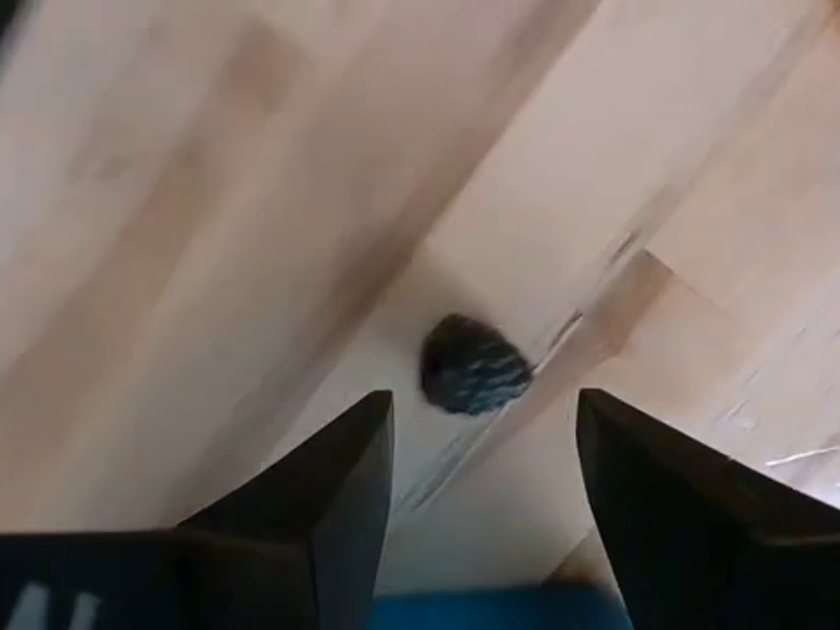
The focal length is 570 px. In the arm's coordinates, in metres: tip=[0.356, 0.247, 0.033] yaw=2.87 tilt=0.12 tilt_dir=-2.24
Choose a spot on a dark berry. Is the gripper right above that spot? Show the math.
Dark berry: pixel (476, 366)
Going straight down, the gripper lands at: (483, 380)
Error right in the picture ~ -0.002 m
Error up in the picture ~ 0.004 m
Picture right, in the arm's axes = (cos(yaw), sin(yaw)) = (cos(2.87), sin(2.87)) = (-0.963, 0.268)
Picture up, in the arm's axes = (-sin(yaw), cos(yaw)) = (-0.268, -0.963)
Move = error right * picture right + error up * picture up = -0.002 * (-0.963, 0.268) + 0.004 * (-0.268, -0.963) = (0.001, -0.004) m
Target = tip + move = (0.356, 0.247) + (0.001, -0.004) = (0.357, 0.243) m
Length of the move = sqrt(0.001**2 + (-0.004)**2) = 0.004 m
Lined up (within 0.02 m)? 0.004 < 0.02, so yes
